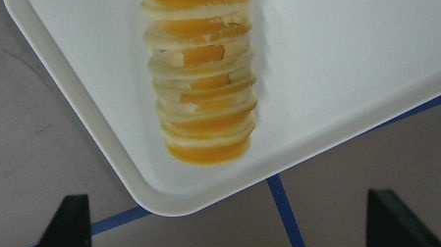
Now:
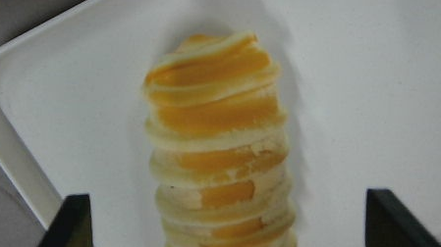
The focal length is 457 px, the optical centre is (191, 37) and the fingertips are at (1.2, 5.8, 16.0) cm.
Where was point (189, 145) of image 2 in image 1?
[175, 15]
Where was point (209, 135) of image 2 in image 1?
[190, 7]
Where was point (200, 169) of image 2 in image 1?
[183, 33]
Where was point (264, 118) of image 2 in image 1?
out of view
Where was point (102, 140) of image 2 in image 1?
[106, 22]
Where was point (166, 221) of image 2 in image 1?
[156, 80]
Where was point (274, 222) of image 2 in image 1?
[239, 80]
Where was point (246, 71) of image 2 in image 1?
out of view
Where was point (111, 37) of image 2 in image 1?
out of view
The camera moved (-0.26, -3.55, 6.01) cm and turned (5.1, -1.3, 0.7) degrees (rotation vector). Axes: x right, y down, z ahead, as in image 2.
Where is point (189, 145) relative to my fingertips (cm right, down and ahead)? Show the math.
In image 1: (175, 15)
Lens distortion: small
With the camera's turn undone = (175, 15) rotated by (-5.1, 1.3, -0.7) degrees = (185, 56)
Disparity in y = 56 - 145 = -89 px
Pixels from centre = 56 - 37 = 19 px
Depth = (focal length * move down - pixels from centre * move ahead) / disparity = (457 * (-3.55) - 19 * 6.01) / (-89) = (-1622.35 - 114.19) / (-89) = -1736.54 / (-89) = 19.5 cm
Right of the camera = (x - centre x) * depth / focal length = (189 - 191) * 19.5 / 457 = -0.1 cm
Down from the camera = (y - centre y) * depth / focal length = (145 - 37) * 19.5 / 457 = 4.6 cm
From the fingertips = (right, down, depth) - fingertips = (-0.1, 4.6, 19.5) - (1.2, 5.8, 16.0) = (-1.3, -1.2, 3.5) cm
Would closing now pinch that exact spot? no
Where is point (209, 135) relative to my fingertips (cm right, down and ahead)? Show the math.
In image 1: (190, 7)
Lens distortion: small
With the camera's turn undone = (190, 7) rotated by (-5.1, 1.3, -0.7) degrees = (200, 48)
Disparity in y = 48 - 135 = -87 px
Pixels from centre = 48 - 37 = 11 px
Depth = (focal length * move down - pixels from centre * move ahead) / disparity = (457 * (-3.55) - 11 * 6.01) / (-87) = (-1622.35 - 66.11) / (-87) = -1688.46 / (-87) = 19.4 cm
Right of the camera = (x - centre x) * depth / focal length = (209 - 191) * 19.4 / 457 = 0.8 cm
Down from the camera = (y - centre y) * depth / focal length = (135 - 37) * 19.4 / 457 = 4.2 cm
From the fingertips = (right, down, depth) - fingertips = (0.8, 4.2, 19.4) - (1.2, 5.8, 16.0) = (-0.4, -1.6, 3.4) cm
Would closing now pinch that exact spot? no
